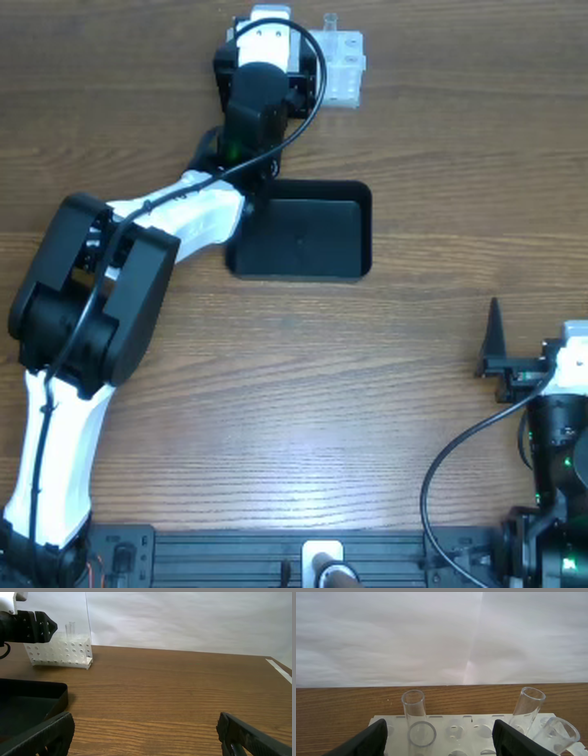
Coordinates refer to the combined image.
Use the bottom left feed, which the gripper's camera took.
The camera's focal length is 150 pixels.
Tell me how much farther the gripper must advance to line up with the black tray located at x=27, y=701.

Around 18.6 cm to go.

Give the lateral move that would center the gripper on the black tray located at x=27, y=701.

About 26.7 cm to the left.

